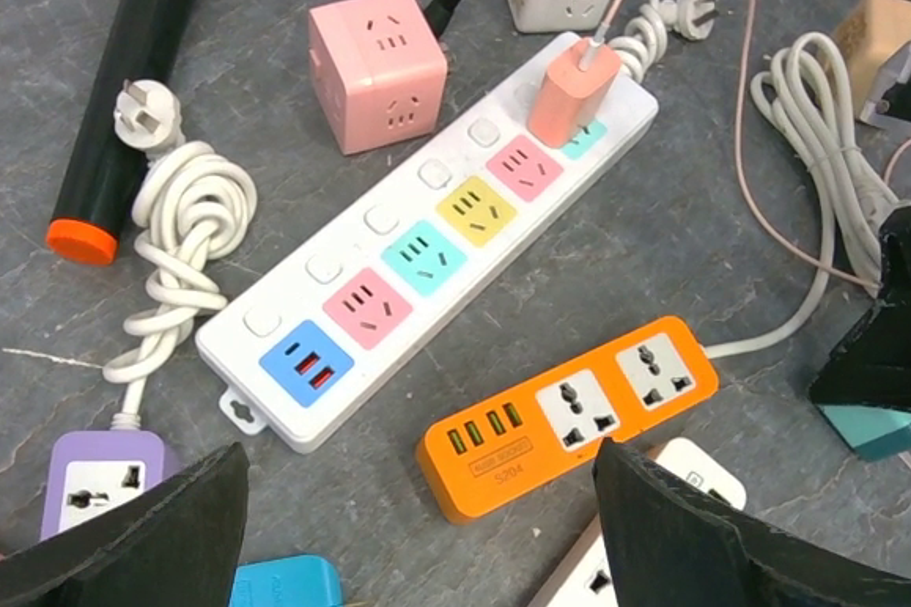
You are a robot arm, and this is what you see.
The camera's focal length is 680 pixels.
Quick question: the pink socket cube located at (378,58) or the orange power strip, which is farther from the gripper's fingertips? The pink socket cube
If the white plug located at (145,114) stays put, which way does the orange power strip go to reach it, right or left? Left
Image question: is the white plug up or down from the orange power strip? Up
